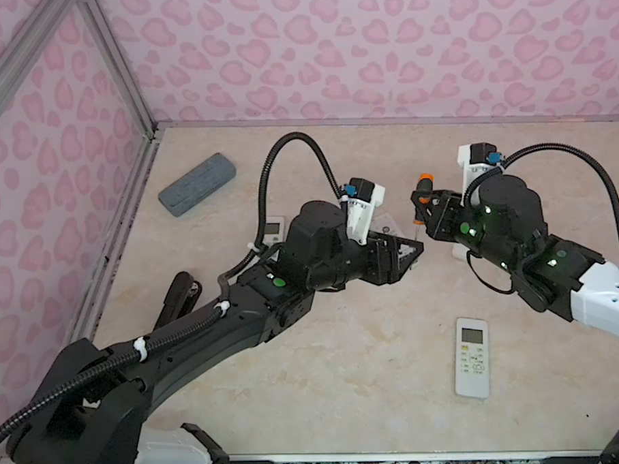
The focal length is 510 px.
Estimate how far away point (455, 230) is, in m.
0.70
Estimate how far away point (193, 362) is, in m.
0.50
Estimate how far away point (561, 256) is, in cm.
59.5
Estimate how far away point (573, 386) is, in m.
0.84
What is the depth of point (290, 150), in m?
1.19
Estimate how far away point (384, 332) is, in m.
0.90
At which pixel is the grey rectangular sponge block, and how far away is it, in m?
(187, 190), 1.069 m
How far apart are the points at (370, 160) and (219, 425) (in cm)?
60.2
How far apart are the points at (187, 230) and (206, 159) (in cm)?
16.8
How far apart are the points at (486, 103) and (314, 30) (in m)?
0.45
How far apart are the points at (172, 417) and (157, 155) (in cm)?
58.5
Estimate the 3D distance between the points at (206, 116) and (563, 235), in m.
0.86
